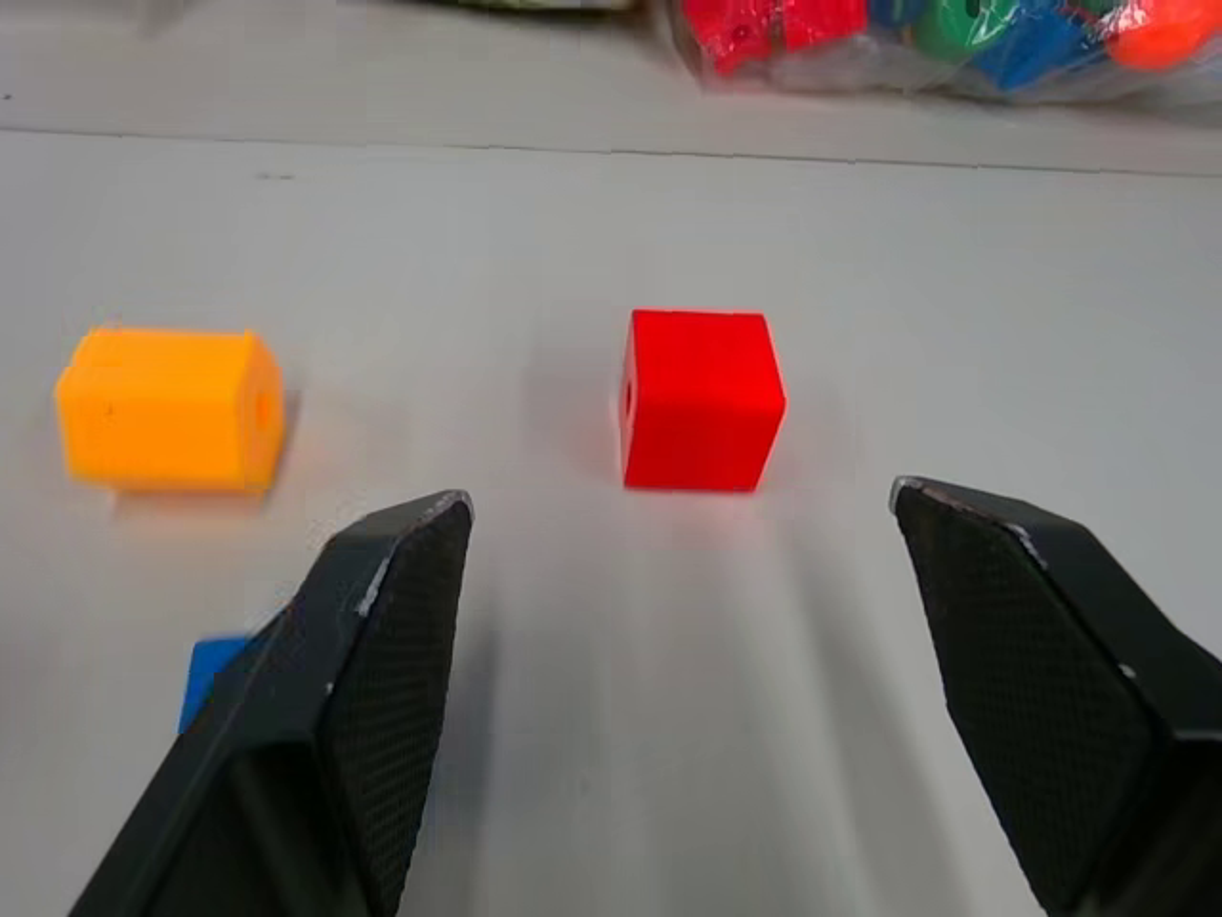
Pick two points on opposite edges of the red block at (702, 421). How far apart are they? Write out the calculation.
Physical size ≈ 3.9 cm
Edges: (699, 492), (707, 313)
Apparent size = √((707 − 699)² + (492 − 313)²) = 179 px
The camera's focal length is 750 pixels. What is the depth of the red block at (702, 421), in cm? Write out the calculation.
Depth = focal length × physical size / apparent size = 750 × 3.9 / 179 = 16.3 cm
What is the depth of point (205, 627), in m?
0.135
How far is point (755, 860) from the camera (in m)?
0.118
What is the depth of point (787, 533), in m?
0.168
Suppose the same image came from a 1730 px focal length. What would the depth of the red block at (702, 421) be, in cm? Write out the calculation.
Depth = focal length × physical size / apparent size = 1730 × 3.9 / 179 = 37.7 cm
